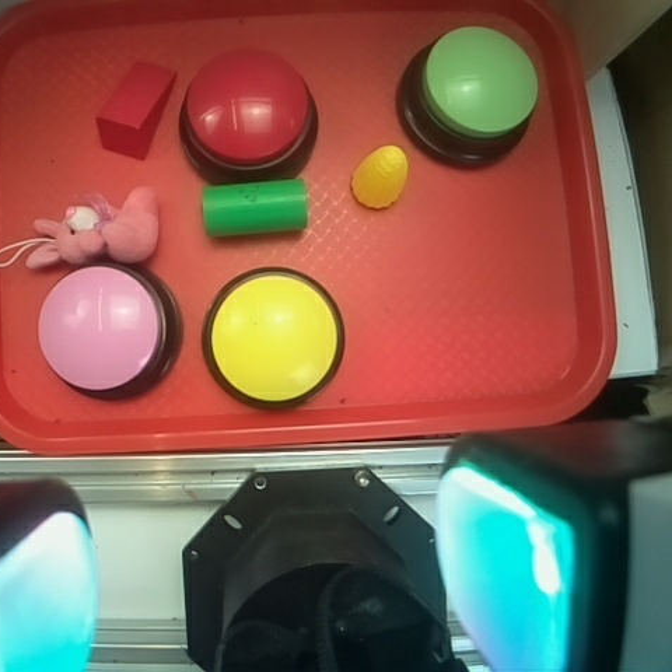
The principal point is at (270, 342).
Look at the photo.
### What is the camera-relative position of the yellow corn toy, in mm, with the axes x right, y down, z forward?
(65, -97, 265)

### Tell me the coordinates of the bunny in the camera's frame of reference, where the axes are x right, y down, z forward, in mm.
(-94, -63, 258)

### Relative to the camera, what is the 3D location of the green cylinder? Give three values in mm along the axes x right, y down, z forward.
(-9, -77, 265)

